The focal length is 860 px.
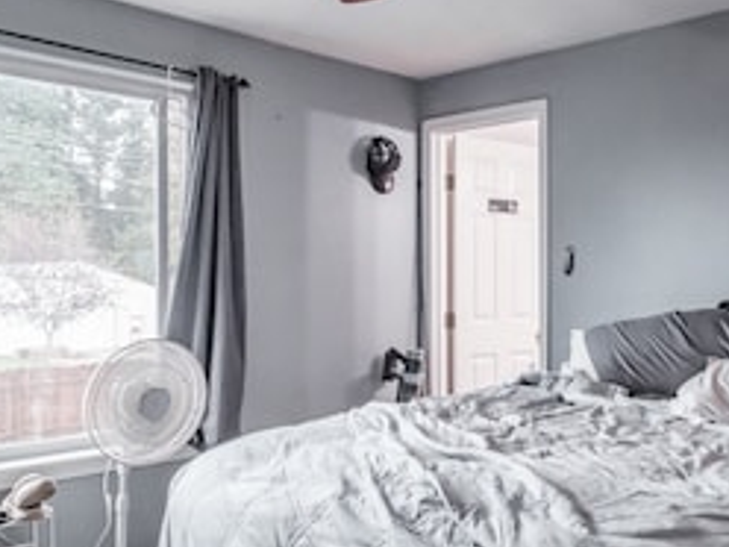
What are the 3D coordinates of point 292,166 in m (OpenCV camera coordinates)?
(-0.32, -0.52, 4.34)

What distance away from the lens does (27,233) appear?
3.61 meters

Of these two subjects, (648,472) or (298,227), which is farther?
(298,227)

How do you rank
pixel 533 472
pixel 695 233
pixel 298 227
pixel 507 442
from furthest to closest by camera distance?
pixel 298 227 > pixel 695 233 > pixel 507 442 > pixel 533 472

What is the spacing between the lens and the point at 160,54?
3885 mm

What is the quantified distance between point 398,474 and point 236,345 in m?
2.09

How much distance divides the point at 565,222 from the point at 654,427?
6.07ft

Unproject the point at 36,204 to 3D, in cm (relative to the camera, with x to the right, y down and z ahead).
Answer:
(-125, -27, 364)

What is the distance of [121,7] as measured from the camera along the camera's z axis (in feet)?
12.4

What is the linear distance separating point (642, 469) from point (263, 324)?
256 centimetres

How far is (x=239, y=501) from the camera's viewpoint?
6.66 ft

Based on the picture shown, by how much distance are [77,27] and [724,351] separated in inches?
111

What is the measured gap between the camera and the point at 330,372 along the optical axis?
4511 millimetres

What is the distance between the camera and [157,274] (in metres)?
3.95

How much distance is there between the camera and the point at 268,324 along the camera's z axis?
14.0 ft

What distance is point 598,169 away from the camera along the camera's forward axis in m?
4.01

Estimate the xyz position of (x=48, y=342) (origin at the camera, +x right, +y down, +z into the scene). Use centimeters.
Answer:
(-122, 28, 368)

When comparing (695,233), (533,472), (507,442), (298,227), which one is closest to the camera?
(533,472)

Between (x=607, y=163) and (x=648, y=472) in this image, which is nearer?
(x=648, y=472)

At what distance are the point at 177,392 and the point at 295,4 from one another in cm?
164

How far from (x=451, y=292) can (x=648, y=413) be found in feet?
7.54

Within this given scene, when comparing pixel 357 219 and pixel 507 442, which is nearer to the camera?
pixel 507 442

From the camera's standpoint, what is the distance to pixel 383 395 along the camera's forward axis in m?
4.68
